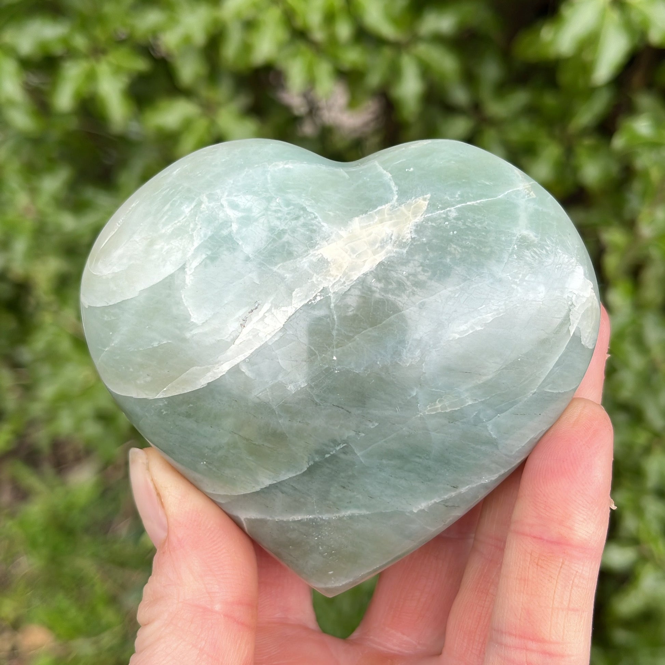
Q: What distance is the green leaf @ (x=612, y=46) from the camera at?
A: 43.2 cm
